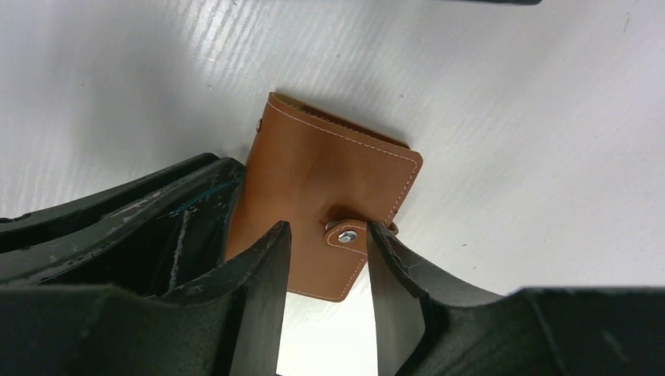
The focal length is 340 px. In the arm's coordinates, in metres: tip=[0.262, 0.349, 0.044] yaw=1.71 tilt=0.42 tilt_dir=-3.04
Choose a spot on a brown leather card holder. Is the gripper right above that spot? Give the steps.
Brown leather card holder: pixel (331, 171)
Going straight down, the gripper lands at: (327, 227)
Gap right in the picture: about 0.001 m
Gap up in the picture: about 0.025 m
Picture right, in the arm's axes = (cos(yaw), sin(yaw)) = (cos(1.71), sin(1.71)) = (-0.139, 0.990)
Picture up, in the arm's axes = (-sin(yaw), cos(yaw)) = (-0.990, -0.139)
Move = gap right * picture right + gap up * picture up = 0.001 * (-0.139, 0.990) + 0.025 * (-0.990, -0.139) = (-0.025, -0.002) m
Goal = tip + move = (0.262, 0.349) + (-0.025, -0.002) = (0.237, 0.347) m
Distance to move = sqrt((-0.025)^2 + (-0.002)^2) = 0.025 m
Lined up (within 0.02 m)? 0.025 >= 0.02, so no
